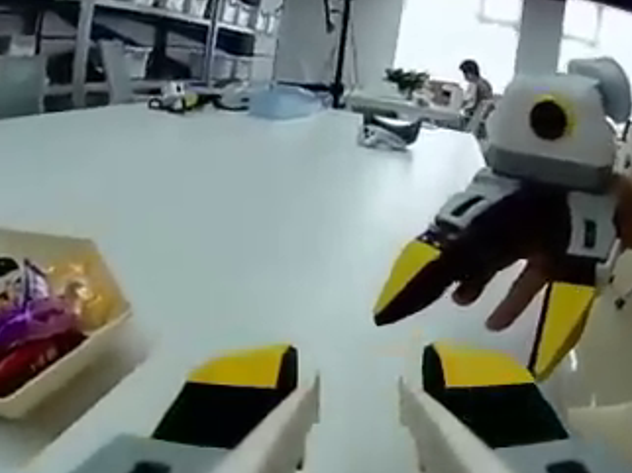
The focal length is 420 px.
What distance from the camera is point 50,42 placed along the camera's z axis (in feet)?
6.835

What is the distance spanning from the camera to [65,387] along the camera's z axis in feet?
0.678

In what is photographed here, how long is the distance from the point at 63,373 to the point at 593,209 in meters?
0.307

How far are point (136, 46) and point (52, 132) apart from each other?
8.264 ft

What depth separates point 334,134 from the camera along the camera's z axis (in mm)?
1184

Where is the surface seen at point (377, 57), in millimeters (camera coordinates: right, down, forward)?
(799, -2338, 5047)

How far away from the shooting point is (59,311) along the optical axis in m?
0.219

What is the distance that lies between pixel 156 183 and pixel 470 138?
1.307m

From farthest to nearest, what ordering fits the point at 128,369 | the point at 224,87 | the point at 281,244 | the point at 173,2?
the point at 173,2 > the point at 224,87 > the point at 281,244 > the point at 128,369

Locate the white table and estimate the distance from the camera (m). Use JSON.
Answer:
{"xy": [228, 185], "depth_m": 0.607}

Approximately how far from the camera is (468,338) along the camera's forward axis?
311mm

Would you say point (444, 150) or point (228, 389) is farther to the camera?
point (444, 150)

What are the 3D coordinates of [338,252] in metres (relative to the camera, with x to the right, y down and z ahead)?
(0.024, 0.017, 0.444)

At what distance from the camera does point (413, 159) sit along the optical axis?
0.960 metres

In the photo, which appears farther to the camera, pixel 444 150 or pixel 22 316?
pixel 444 150

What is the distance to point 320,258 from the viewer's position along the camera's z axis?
16.86 inches

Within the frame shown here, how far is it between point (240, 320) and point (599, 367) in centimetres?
165.0

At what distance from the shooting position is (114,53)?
1996 millimetres
